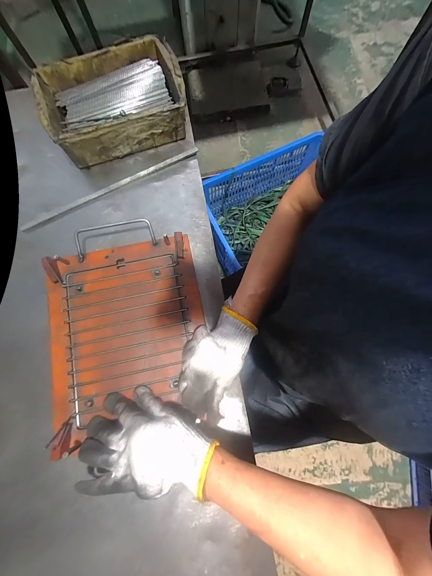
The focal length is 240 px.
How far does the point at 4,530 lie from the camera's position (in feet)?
1.113

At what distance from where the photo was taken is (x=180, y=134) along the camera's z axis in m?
0.474

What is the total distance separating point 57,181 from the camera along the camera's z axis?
1.524ft

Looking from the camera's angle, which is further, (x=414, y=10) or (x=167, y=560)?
(x=414, y=10)

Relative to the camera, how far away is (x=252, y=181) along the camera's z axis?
1085mm

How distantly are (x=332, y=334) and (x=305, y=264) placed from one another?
8.1cm

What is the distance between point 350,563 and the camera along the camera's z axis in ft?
0.666

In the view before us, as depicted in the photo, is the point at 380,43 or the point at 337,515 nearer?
the point at 337,515

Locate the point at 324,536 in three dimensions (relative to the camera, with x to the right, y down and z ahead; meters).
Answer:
(0.098, 0.225, 0.217)

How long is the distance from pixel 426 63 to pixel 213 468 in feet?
1.299

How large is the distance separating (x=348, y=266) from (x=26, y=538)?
54.5 cm

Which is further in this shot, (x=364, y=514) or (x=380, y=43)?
(x=380, y=43)

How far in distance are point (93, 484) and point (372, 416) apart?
33.5 centimetres

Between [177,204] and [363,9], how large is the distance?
6.244 feet

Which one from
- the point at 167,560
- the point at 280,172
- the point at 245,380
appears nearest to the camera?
the point at 167,560

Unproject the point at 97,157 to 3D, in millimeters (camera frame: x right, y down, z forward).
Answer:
(-226, -249, 456)

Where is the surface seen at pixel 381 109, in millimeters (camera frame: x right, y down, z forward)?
(135, -146, 196)

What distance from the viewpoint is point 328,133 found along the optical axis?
0.881 feet

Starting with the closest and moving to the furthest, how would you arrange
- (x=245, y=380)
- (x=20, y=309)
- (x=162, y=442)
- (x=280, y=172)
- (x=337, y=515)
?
(x=337, y=515), (x=162, y=442), (x=20, y=309), (x=245, y=380), (x=280, y=172)

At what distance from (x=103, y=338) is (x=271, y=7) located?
81.98 inches

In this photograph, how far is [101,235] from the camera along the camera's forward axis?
43.7cm

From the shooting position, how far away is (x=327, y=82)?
1361 mm

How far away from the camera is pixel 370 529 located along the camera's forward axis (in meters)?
0.216
